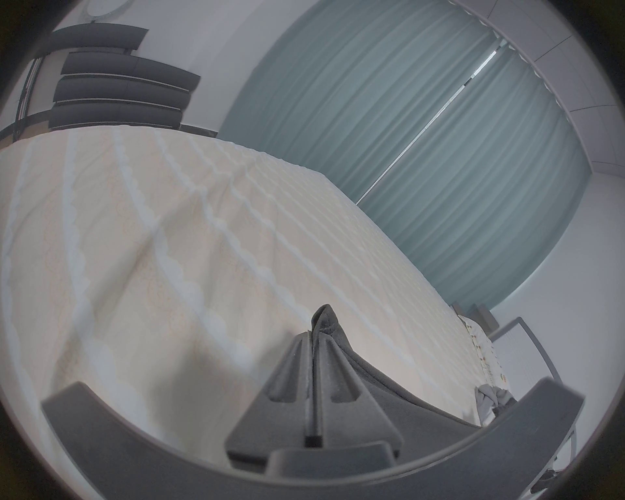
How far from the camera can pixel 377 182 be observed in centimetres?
117.8

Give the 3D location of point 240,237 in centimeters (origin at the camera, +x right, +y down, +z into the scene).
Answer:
(-8.2, -1.6, 19.0)

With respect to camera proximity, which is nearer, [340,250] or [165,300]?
[165,300]

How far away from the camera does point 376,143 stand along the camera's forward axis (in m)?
1.08

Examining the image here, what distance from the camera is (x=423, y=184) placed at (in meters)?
1.06

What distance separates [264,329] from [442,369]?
430 millimetres

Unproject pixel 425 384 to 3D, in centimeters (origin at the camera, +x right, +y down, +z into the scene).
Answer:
(19.2, 22.6, 20.2)

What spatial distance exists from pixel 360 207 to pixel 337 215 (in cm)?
82.9

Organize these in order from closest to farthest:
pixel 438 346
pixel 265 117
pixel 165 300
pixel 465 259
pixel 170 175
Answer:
pixel 165 300
pixel 170 175
pixel 438 346
pixel 465 259
pixel 265 117

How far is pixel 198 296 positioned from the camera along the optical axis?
0.371ft

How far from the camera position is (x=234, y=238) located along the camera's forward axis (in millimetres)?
182

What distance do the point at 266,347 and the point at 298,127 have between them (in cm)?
158.8

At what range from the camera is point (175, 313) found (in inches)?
3.68

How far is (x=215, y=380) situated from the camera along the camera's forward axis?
0.267 ft

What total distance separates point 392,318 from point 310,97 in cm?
163.5

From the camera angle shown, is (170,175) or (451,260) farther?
(451,260)

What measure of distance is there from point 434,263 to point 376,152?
1002 mm

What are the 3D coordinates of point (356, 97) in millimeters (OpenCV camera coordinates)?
(353, -1178, 998)

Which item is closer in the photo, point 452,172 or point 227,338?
point 227,338

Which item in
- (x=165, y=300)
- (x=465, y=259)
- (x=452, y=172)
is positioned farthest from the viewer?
(x=465, y=259)

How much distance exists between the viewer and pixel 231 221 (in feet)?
0.65

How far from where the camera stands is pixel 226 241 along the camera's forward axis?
0.17 metres

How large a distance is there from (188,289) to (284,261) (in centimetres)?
11.8
